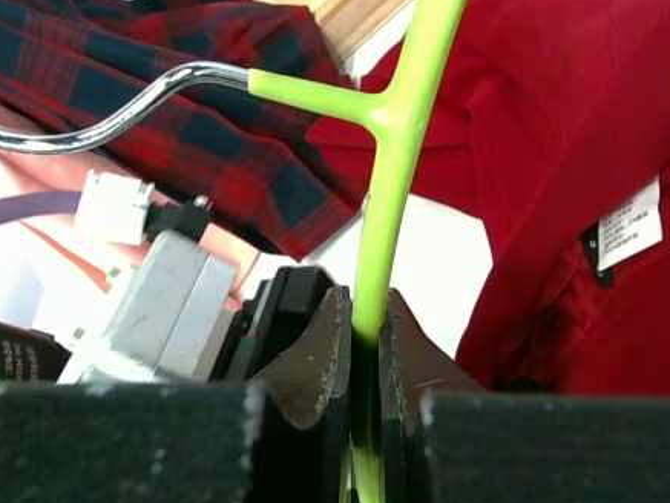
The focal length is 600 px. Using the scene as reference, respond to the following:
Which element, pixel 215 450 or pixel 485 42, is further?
pixel 485 42

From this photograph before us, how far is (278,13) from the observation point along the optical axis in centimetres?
52.8

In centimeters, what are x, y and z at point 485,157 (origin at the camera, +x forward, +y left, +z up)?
(38.9, -10.0, 6.3)

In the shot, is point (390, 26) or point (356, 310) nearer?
point (356, 310)

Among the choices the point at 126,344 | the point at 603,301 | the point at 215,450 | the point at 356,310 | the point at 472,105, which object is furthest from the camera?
the point at 472,105

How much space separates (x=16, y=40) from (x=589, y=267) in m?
0.386

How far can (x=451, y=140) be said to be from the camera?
16.28 inches

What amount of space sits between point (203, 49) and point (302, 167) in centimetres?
18.4

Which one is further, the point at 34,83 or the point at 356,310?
the point at 34,83

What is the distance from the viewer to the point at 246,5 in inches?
22.12

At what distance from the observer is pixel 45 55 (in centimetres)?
40.8

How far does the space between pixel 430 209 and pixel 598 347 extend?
7.54 inches

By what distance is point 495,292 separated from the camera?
0.295 meters

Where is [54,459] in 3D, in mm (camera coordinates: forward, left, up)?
(35, 16, -12)

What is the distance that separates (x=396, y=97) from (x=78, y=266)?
0.481 metres

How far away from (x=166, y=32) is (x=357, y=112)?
54.0 cm

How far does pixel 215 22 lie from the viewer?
22.01 inches

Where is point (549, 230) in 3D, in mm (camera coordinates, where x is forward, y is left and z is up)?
(267, -98, 9)

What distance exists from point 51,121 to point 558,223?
14.85 inches

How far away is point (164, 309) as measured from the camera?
0.520ft

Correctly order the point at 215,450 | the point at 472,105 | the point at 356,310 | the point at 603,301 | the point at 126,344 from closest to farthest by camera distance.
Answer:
the point at 215,450, the point at 356,310, the point at 126,344, the point at 603,301, the point at 472,105

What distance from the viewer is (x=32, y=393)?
0.037 m

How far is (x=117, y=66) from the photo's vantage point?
42.0 centimetres
